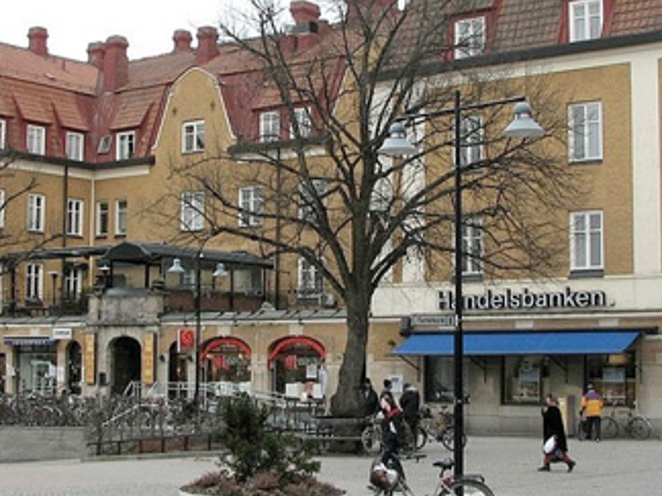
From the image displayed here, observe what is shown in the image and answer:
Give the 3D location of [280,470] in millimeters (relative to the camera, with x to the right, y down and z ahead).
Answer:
(-604, 2683, 16467)

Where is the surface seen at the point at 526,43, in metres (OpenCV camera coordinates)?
(6.51, -6.82, 45.49)

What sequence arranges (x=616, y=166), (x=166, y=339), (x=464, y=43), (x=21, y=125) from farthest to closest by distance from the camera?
(x=21, y=125) > (x=166, y=339) > (x=616, y=166) > (x=464, y=43)

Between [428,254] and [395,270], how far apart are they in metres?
10.9

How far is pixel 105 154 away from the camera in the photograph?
65.6 m

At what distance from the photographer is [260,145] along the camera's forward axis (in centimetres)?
3574

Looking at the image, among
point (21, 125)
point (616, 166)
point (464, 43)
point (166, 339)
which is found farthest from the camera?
point (21, 125)

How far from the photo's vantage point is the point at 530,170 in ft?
120

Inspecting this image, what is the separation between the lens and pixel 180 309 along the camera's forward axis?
52.7m

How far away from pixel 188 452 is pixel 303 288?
22098mm

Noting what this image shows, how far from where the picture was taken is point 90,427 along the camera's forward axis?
34.8 meters

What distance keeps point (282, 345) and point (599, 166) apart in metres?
13.6

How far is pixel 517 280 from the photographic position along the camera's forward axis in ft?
140

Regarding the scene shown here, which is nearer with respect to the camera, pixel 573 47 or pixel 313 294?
pixel 573 47

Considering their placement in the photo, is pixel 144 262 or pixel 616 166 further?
pixel 144 262

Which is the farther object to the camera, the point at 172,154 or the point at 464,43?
the point at 172,154

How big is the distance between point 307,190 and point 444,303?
41.2 feet

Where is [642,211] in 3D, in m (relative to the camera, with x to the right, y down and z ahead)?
(9.75, -1.15, 42.81)

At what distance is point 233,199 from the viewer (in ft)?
163

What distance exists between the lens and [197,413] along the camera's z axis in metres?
37.2

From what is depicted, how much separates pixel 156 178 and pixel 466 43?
95.5 feet

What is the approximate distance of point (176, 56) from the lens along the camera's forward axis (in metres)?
70.1

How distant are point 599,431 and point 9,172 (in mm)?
29806
